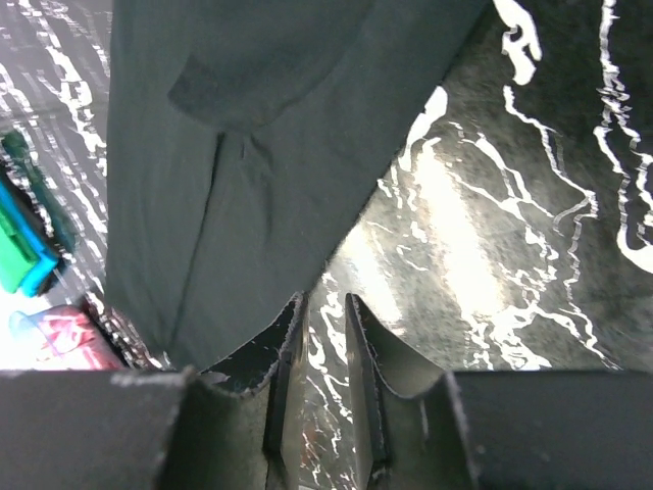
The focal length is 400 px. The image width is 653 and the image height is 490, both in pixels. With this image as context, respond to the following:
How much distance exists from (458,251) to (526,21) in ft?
0.392

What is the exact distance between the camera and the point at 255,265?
350 mm

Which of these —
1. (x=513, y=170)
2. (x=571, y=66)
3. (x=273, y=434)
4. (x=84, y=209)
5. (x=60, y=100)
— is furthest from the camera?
(x=84, y=209)

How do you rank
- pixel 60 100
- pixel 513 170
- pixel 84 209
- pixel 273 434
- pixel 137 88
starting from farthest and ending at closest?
pixel 84 209
pixel 60 100
pixel 137 88
pixel 513 170
pixel 273 434

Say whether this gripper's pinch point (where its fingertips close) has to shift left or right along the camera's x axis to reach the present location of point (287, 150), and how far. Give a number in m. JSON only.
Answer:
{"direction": "left", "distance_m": 0.028}

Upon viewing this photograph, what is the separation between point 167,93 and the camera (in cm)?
31.9

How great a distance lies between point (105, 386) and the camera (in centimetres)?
3.4

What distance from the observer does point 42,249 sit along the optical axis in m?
0.605

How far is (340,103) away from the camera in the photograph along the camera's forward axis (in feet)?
0.781

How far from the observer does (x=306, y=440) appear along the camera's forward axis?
43.4 centimetres

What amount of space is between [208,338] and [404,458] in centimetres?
43.2

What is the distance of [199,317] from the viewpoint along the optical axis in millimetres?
451

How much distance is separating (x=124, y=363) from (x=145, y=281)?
259 mm

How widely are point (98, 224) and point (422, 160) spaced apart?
43.5 centimetres

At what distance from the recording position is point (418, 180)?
232mm

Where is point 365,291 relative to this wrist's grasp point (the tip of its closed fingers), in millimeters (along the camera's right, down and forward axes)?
(27, 11, 143)

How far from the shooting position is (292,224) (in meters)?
0.303

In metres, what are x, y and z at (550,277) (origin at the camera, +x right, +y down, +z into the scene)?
(0.118, 0.015, 0.213)

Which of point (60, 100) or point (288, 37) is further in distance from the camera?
point (60, 100)

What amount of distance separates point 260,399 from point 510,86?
18.3 centimetres

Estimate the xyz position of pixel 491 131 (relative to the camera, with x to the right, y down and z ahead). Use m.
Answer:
(0.080, -0.059, 0.198)

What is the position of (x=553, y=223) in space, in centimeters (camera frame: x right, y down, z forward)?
(11.2, -1.3, 20.0)

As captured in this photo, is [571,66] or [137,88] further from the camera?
[137,88]

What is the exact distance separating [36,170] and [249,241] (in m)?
0.392

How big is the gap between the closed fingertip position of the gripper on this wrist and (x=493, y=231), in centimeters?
11.9

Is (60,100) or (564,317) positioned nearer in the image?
(564,317)

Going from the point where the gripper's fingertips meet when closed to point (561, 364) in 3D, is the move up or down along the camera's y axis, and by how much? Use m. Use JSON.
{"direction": "down", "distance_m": 0.048}
